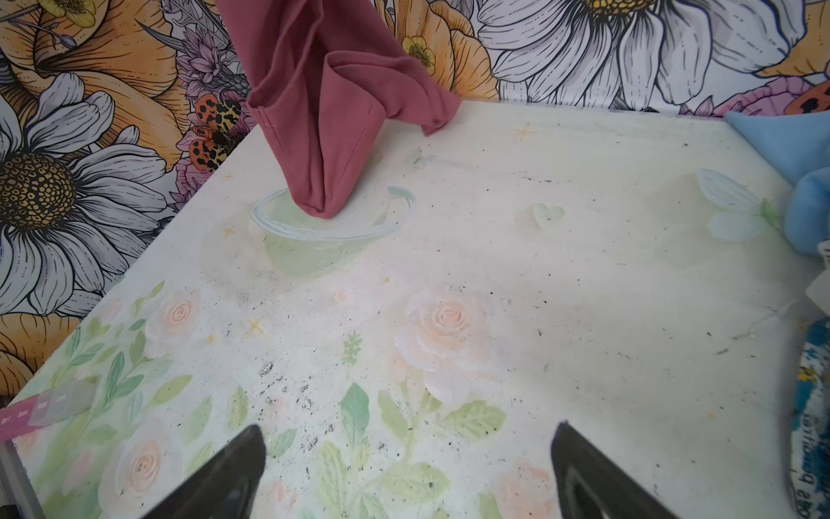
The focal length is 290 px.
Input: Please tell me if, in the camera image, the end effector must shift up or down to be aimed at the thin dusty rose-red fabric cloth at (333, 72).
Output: up
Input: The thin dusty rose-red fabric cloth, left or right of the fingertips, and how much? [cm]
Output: left by 8.6
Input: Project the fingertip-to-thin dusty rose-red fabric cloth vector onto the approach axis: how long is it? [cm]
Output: 36.0
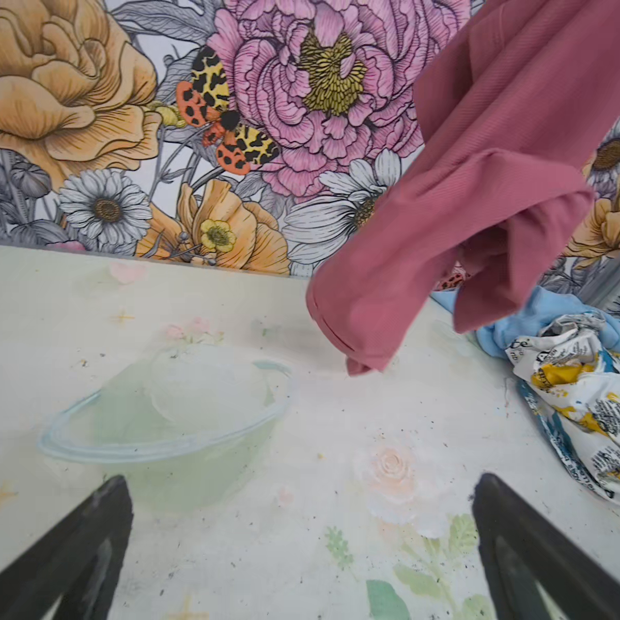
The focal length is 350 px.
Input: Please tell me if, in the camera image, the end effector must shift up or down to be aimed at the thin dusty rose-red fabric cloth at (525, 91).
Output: up
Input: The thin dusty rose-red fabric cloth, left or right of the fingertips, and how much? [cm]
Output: right by 14.5
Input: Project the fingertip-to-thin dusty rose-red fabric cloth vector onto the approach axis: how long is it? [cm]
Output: 19.2
